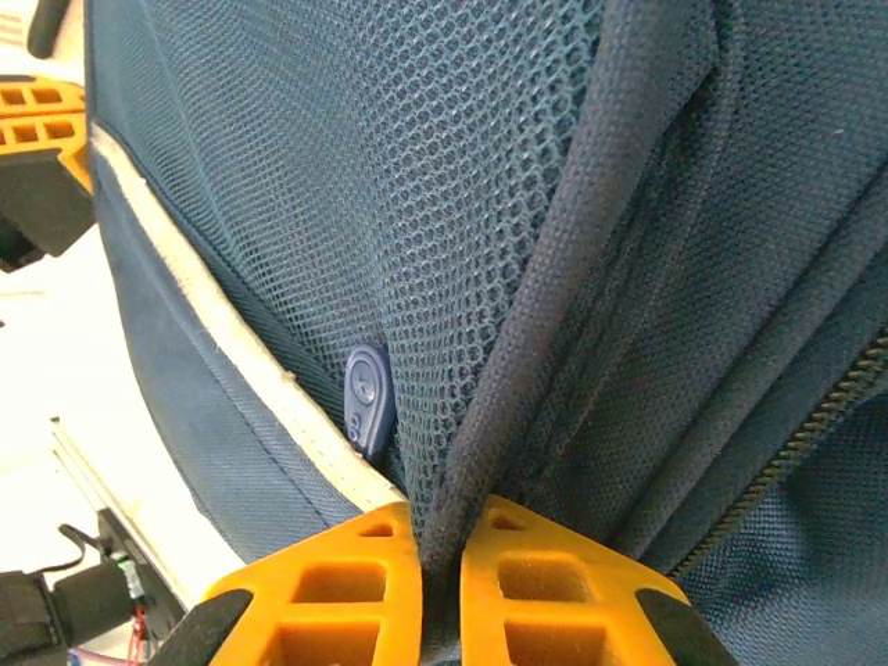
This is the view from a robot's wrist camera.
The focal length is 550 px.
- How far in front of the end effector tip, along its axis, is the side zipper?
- 0.8 cm
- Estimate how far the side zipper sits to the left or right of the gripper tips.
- Right 6.9 cm
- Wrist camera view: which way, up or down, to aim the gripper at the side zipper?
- Up
